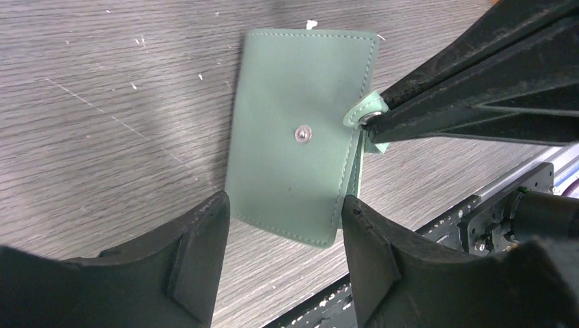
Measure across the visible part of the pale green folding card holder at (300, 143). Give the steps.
Physical span ≈ 10.3 cm
Edges: (296, 240), (319, 30)
Apparent span = √((319 - 296)² + (240 - 30)²) = 211 px
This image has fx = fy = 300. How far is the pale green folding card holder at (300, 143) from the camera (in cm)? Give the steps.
Distance = focal length × physical span / apparent span = 300 × 10.3 / 211 = 14.6 cm
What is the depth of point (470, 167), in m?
0.310
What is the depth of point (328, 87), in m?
0.140
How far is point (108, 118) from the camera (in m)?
0.146
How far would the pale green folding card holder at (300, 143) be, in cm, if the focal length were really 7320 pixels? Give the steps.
Distance = focal length × physical span / apparent span = 7320 × 10.3 / 211 = 357.3 cm
